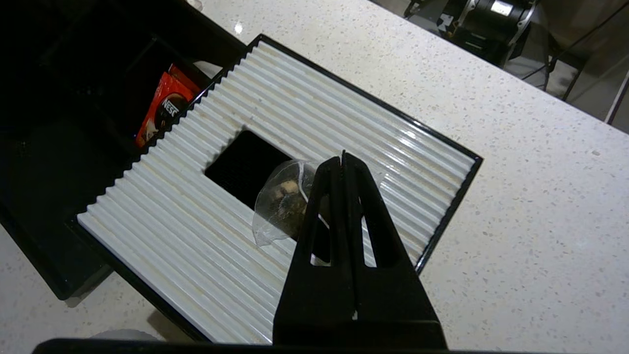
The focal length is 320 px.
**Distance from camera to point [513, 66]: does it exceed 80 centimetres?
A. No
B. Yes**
B

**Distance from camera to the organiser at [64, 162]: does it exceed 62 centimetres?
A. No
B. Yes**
A

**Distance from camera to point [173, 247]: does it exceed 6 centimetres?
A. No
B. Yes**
B

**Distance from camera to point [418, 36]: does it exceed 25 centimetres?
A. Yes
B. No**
A

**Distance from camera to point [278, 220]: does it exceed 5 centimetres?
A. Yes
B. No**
A

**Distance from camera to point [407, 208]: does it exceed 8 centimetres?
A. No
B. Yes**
B

